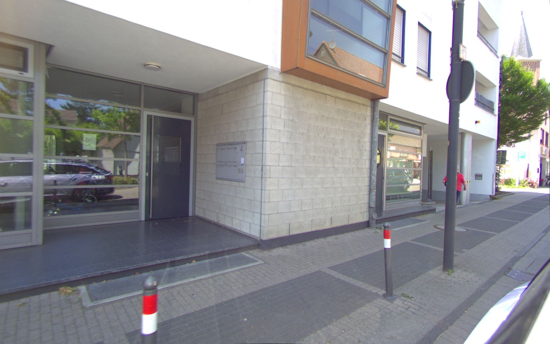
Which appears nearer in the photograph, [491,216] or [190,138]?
[190,138]

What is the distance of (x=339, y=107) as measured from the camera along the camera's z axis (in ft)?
19.6

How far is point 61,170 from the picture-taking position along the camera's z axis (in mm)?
11089

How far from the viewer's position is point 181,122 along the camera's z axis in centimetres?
653

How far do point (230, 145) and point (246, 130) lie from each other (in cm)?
59

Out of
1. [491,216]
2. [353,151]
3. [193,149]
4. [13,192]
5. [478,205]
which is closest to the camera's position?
[13,192]

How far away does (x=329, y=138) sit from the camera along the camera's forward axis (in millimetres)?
5789

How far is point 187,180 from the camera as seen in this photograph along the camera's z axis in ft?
21.9

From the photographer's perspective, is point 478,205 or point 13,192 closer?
point 13,192

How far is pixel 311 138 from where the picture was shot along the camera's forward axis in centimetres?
544

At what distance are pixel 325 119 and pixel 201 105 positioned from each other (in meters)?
2.94

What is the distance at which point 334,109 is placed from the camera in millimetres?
5851

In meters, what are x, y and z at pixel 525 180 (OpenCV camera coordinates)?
(20.98, 0.93, 23.48)

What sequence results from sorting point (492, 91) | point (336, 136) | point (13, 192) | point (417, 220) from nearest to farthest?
point (13, 192) < point (336, 136) < point (417, 220) < point (492, 91)

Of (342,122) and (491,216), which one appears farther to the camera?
(491,216)

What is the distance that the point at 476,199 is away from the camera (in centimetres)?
1472

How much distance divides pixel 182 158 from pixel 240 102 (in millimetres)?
2098

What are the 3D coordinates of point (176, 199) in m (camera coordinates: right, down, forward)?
(-2.17, 0.69, 6.53)

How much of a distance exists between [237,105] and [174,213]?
2.87 meters

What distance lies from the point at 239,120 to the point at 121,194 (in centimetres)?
287

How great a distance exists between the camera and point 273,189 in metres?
4.85

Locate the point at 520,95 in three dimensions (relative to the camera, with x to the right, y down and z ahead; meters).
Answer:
(13.36, -3.77, 15.26)

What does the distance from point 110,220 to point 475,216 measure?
10.1 metres
